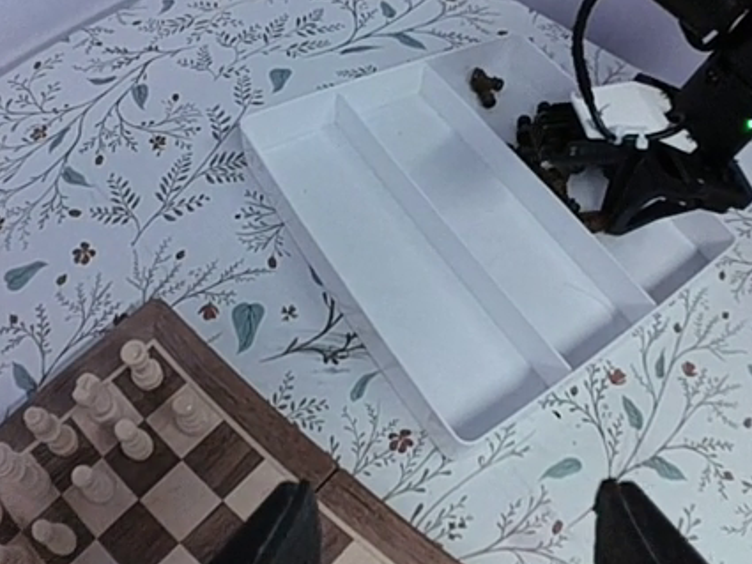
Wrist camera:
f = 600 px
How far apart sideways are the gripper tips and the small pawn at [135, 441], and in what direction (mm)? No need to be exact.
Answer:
154 to the left
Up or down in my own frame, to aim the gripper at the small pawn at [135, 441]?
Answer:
down
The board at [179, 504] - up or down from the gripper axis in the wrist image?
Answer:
down
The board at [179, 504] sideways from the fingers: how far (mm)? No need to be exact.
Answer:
133 to the left
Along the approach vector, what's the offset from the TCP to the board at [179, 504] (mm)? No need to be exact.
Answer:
96
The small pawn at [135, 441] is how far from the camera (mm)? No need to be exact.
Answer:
246
